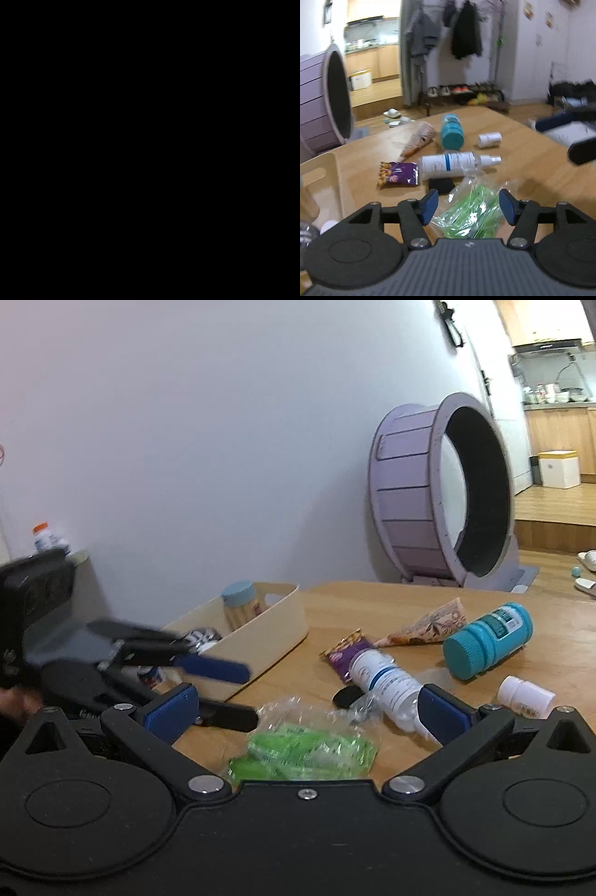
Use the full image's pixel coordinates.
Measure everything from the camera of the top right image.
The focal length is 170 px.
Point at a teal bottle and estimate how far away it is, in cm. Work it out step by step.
Location: (452, 133)
Endpoints: (440, 132), (463, 132)
Size in the image = 463 - 440 = 23 px
Real size ≈ 4.6 cm
Distance = focal length · real size / size in the image = 170 · 4.6 / 23 = 34.0 cm
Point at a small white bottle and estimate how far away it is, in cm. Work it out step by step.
Location: (490, 140)
Endpoints: (478, 141), (502, 138)
Size in the image = √((502 - 478)² + (141 - 138)²) = 24 px
Real size ≈ 5.1 cm
Distance = focal length · real size / size in the image = 170 · 5.1 / 24 = 36.1 cm
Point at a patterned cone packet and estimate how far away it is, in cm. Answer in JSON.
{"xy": [419, 141], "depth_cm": 32.0}
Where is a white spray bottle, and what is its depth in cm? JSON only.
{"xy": [453, 164], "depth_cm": 25.0}
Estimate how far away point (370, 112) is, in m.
1.728
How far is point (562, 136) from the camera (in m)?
0.555
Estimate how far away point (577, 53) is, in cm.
187.8
